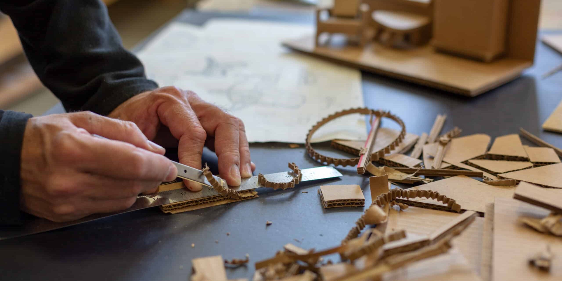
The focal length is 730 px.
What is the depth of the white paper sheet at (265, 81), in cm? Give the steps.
Endpoints: (145, 71), (361, 78)
Real span ~ 24.0 cm
Span in the image = sqrt((361 - 145)**2 + (78 - 71)**2) = 216 px
Distance = focal length * real span / span in the image = 730 * 24.0 / 216 = 81.1 cm
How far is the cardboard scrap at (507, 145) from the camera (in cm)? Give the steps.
Endpoints: (486, 156), (528, 156)
Real span ~ 3.5 cm
Span in the image = 528 - 486 = 42 px
Distance = focal length * real span / span in the image = 730 * 3.5 / 42 = 60.8 cm
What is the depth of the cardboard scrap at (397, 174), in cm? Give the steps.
Endpoints: (366, 167), (427, 183)
Real span ~ 5.0 cm
Span in the image = sqrt((427 - 366)**2 + (183 - 167)**2) = 63 px
Distance = focal length * real span / span in the image = 730 * 5.0 / 63 = 57.9 cm
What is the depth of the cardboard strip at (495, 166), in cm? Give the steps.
Endpoints: (465, 161), (533, 165)
Real span ~ 5.5 cm
Span in the image = sqrt((533 - 465)**2 + (165 - 161)**2) = 68 px
Distance = focal length * real span / span in the image = 730 * 5.5 / 68 = 59.0 cm
